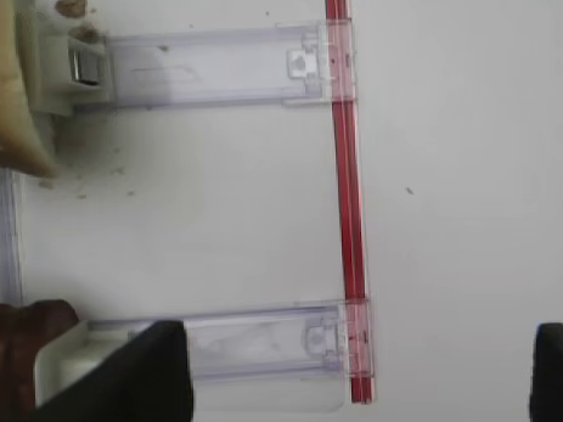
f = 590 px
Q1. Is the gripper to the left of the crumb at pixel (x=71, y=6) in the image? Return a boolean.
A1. false

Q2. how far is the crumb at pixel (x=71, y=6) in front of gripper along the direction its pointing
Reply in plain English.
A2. The approach-axis offset between the TCP and the crumb at pixel (x=71, y=6) is 196 millimeters.

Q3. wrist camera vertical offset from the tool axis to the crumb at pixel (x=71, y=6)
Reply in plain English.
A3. The end-effector-frame vertical offset from the gripper line to the crumb at pixel (x=71, y=6) comes out to 57 millimeters up.

